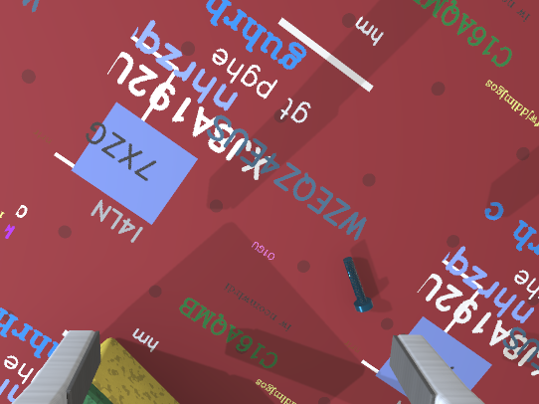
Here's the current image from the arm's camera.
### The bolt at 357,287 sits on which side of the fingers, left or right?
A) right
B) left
A)

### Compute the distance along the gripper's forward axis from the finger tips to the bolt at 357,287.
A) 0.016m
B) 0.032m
B)

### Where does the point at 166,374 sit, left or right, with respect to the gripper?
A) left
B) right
A)

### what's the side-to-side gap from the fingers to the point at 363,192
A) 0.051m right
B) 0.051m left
A)

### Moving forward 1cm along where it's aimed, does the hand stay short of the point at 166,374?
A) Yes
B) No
A)

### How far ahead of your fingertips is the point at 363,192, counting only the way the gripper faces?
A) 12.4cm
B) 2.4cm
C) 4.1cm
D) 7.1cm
C)

